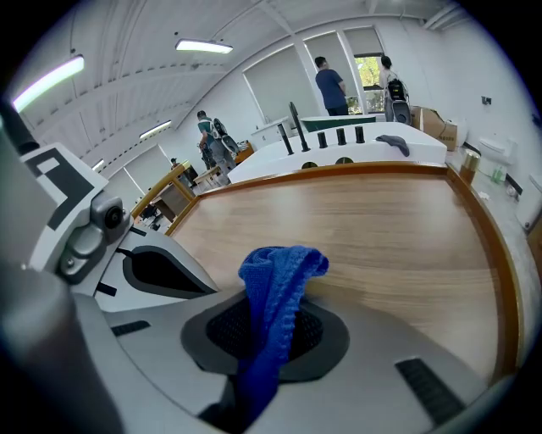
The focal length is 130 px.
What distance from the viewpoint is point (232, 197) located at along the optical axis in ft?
1.02

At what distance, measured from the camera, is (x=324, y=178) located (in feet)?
0.66

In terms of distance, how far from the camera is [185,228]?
1.068 ft

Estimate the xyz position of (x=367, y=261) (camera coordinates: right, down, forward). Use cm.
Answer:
(8.6, 3.2, 9.3)

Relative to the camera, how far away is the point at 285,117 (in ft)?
9.06

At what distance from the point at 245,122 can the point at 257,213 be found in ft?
14.54

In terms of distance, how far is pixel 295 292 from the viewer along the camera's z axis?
0.07 meters

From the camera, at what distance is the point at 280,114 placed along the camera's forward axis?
9.460 feet

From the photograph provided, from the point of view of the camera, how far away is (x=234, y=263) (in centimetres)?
16.4

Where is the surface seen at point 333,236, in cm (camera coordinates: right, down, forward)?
(6.8, 1.2, 12.6)

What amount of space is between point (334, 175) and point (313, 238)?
0.421 ft

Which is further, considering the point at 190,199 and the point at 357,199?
the point at 190,199

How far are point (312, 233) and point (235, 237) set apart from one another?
11.6cm

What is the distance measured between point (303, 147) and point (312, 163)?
10.3 cm

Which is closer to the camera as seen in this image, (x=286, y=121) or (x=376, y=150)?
(x=376, y=150)

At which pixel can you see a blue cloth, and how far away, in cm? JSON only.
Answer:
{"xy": [274, 279], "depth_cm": 8.0}

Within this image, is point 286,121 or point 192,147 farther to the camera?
point 192,147

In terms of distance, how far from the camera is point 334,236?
0.12 metres

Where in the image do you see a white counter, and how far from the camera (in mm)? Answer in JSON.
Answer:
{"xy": [366, 150], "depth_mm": 510}
